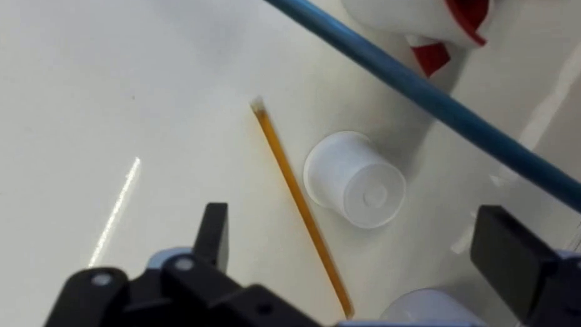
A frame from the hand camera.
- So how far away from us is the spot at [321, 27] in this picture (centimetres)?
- 16.6 cm
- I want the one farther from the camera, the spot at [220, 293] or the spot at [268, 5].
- The spot at [268, 5]
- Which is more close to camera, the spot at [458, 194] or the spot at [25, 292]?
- The spot at [25, 292]
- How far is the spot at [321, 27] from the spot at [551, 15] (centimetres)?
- 21.2 cm
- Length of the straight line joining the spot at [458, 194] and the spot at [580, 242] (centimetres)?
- 12.6 cm
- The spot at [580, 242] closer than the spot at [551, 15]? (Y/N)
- N
